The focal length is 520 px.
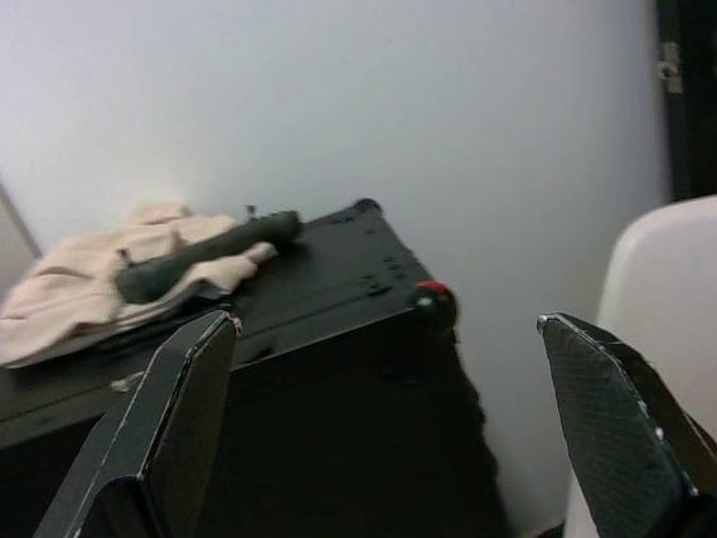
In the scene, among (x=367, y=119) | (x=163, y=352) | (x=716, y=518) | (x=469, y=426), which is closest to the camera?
(x=716, y=518)

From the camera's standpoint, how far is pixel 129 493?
0.064 m

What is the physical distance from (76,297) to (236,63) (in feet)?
1.012

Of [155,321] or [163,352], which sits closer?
[163,352]

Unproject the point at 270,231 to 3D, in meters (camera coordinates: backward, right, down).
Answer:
(-0.517, -0.089, -0.038)

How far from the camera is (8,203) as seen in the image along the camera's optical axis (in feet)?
2.027

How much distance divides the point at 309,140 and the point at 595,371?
0.562 meters

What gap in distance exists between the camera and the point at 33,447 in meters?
0.364

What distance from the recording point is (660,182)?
63.0 centimetres

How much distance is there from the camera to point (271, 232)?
0.517 metres

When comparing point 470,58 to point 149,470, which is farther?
point 470,58

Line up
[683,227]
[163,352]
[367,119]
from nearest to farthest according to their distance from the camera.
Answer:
[163,352] → [683,227] → [367,119]

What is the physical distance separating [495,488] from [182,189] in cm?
47.4

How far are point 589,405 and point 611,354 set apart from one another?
0.011 m

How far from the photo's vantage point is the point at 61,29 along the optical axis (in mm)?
566

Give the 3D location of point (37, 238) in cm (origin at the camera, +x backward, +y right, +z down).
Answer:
(-63.5, -39.9, -3.8)

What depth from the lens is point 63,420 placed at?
1.216ft

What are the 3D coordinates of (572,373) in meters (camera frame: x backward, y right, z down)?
(-0.097, 0.040, 0.020)

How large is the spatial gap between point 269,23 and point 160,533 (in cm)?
59.8

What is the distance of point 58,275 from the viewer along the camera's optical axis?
1.672 ft

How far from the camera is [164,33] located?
0.572 metres

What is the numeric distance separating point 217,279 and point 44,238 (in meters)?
0.326

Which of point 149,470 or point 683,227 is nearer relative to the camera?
point 149,470
